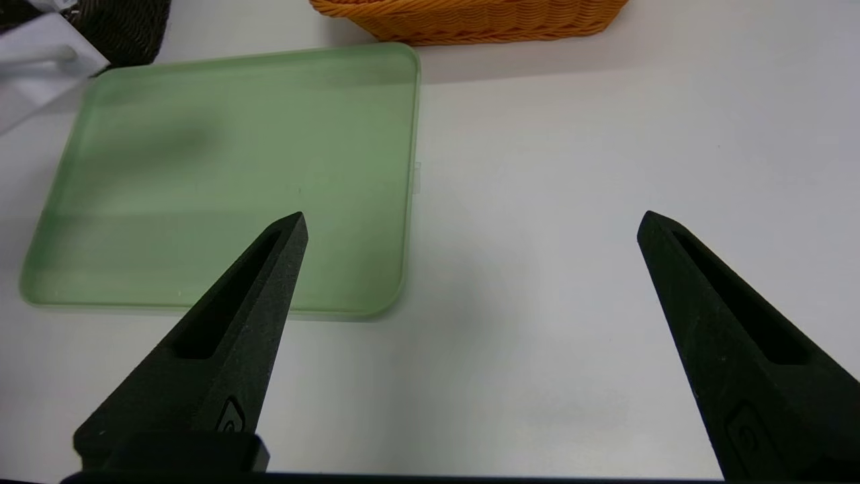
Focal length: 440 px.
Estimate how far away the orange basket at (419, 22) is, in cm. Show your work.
Actual span ≈ 22.6 cm
Edges: (355, 22), (610, 22)
Span in pixels = 610 - 355 = 255 px
Distance from the camera = focal length × actual span / span in pixels = 440 × 22.6 / 255 = 39.0 cm
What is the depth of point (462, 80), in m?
0.412
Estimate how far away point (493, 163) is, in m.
0.377
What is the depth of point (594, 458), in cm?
29.2
